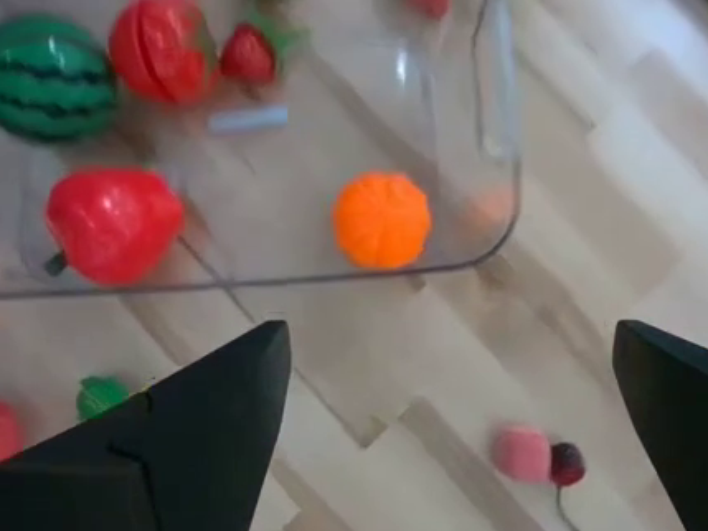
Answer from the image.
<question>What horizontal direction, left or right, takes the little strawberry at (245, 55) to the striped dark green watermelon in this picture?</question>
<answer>left</answer>
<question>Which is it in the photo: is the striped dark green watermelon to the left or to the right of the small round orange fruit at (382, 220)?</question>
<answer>left</answer>
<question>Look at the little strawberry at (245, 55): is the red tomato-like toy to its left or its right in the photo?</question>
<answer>left</answer>
